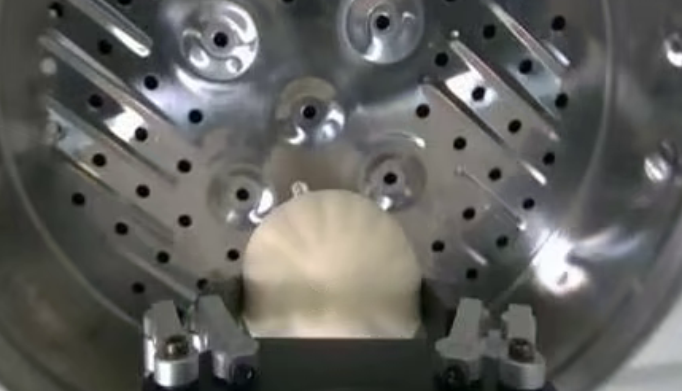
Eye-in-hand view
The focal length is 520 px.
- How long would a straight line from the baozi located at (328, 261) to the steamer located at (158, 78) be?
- 4.4 inches
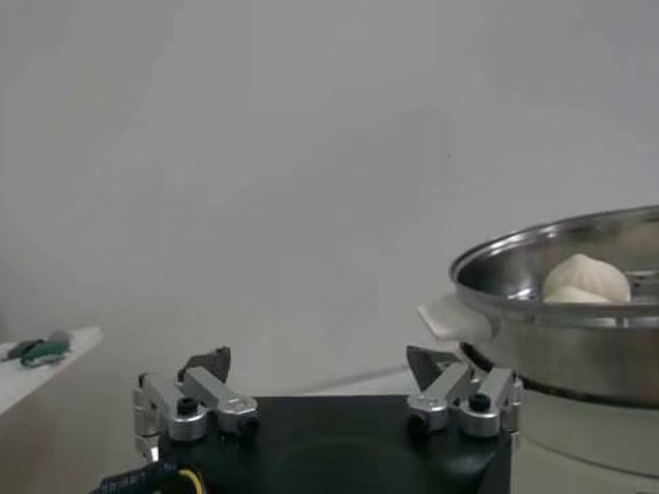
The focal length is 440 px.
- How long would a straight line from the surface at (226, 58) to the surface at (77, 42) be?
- 9.0 inches
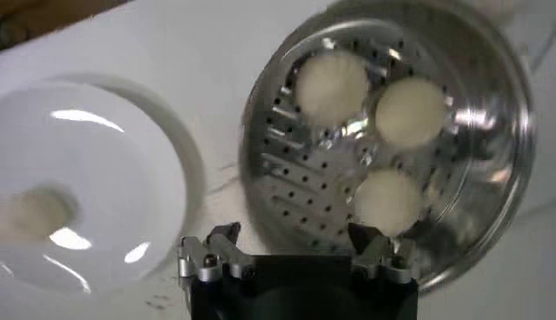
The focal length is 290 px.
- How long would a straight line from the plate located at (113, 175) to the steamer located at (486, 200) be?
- 20.0 inches
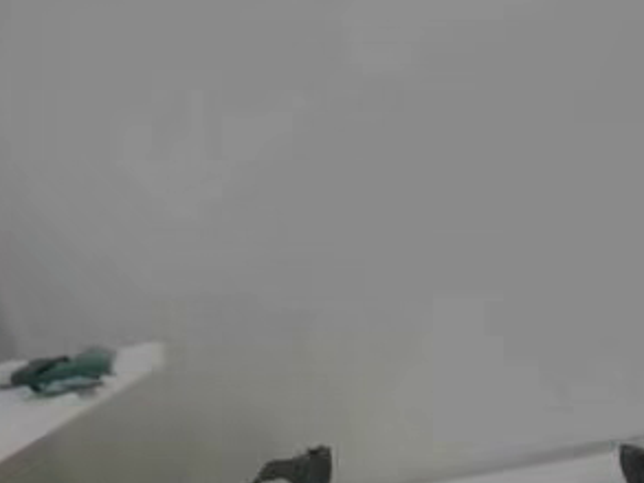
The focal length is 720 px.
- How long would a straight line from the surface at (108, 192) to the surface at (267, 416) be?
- 10.6 inches
